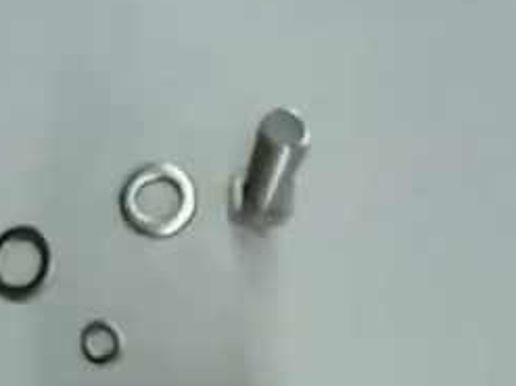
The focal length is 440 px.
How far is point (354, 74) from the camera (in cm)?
24.4
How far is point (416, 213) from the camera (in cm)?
22.2
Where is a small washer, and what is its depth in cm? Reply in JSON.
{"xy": [149, 226], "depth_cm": 19.9}
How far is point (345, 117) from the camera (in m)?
0.233
